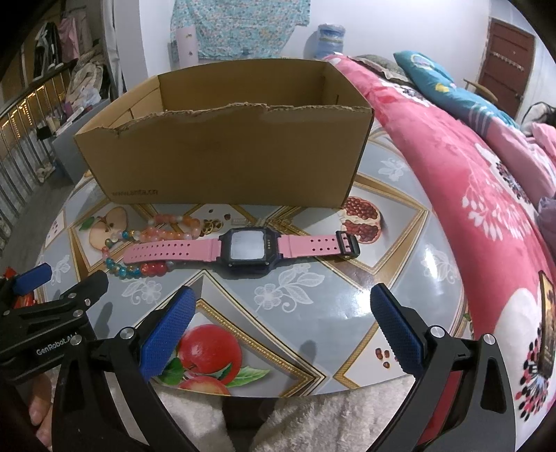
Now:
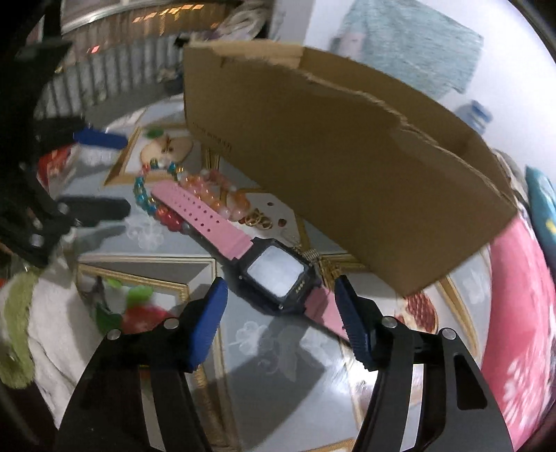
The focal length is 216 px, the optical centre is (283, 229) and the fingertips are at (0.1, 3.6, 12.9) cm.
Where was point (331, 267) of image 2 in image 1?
[279, 221]
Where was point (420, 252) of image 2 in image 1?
[328, 175]
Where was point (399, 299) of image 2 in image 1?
[338, 211]
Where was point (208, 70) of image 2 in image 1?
[108, 145]
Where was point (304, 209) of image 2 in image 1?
[235, 198]
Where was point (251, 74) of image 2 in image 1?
[147, 129]
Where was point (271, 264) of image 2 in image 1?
[241, 243]
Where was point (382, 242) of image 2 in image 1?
[300, 185]
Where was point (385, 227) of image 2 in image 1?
[297, 175]
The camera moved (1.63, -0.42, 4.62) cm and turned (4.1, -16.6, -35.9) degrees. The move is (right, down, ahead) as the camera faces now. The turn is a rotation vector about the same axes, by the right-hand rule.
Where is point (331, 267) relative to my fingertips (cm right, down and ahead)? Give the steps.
In image 1: (279, 221)
Lens distortion: too large to triangulate
Depth ≈ 14.7 cm
Right of the camera ≈ 3.4 cm
Down from the camera ≈ 2.7 cm
From the fingertips = (right, down, depth) − fingertips = (3.4, 2.7, 14.7) − (0.1, 3.6, 12.9) = (3.3, -0.9, 1.8) cm
Between the fingers? no
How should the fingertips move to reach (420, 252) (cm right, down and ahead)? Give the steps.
In image 1: (328, 175)
Lens distortion: too large to triangulate
Depth ≈ 11.0 cm
Right of the camera ≈ 8.2 cm
Down from the camera ≈ 1.4 cm
From the fingertips = (right, down, depth) − fingertips = (8.2, 1.4, 11.0) − (0.1, 3.6, 12.9) = (8.1, -2.2, -1.9) cm
Between the fingers? no
